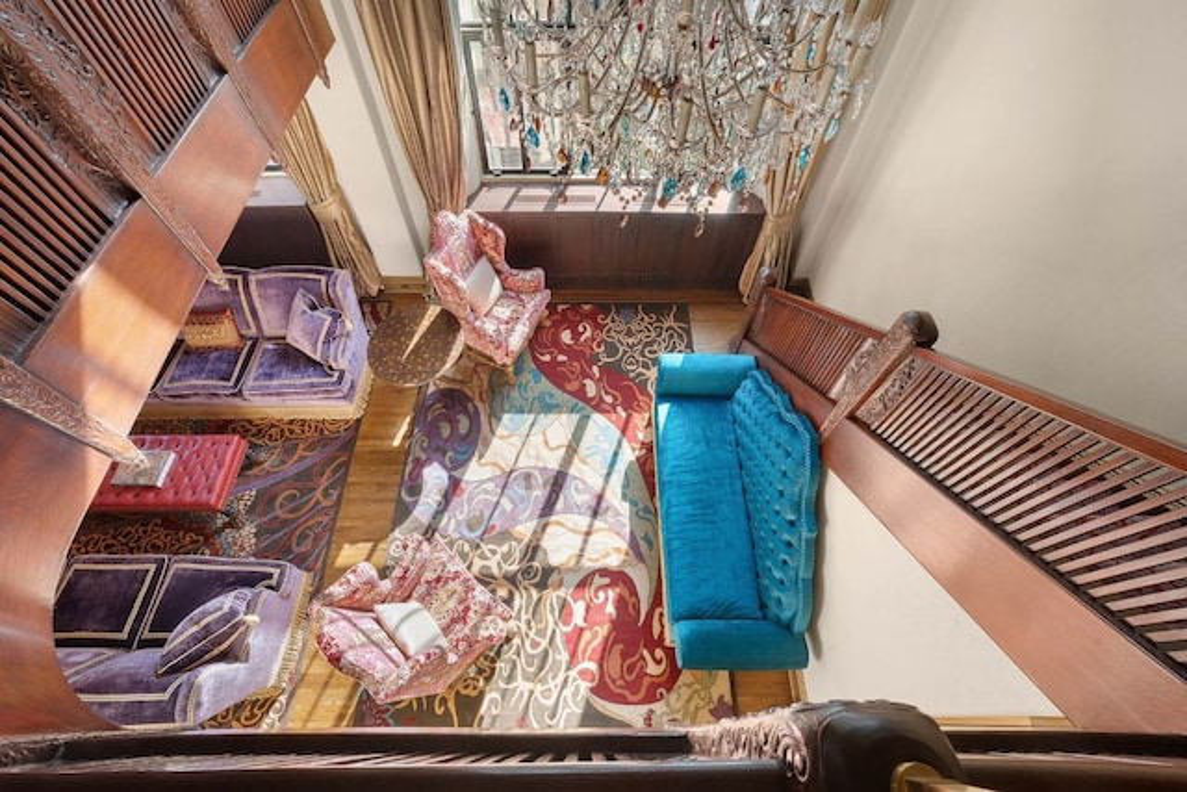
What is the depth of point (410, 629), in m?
2.41
